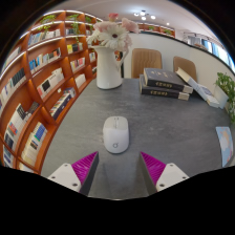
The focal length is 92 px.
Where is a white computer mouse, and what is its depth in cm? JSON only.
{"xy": [115, 134], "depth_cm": 20.3}
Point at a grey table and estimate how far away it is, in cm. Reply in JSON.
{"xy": [157, 121], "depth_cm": 26.5}
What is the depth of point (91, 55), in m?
2.114
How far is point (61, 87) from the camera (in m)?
1.521
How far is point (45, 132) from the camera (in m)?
1.072
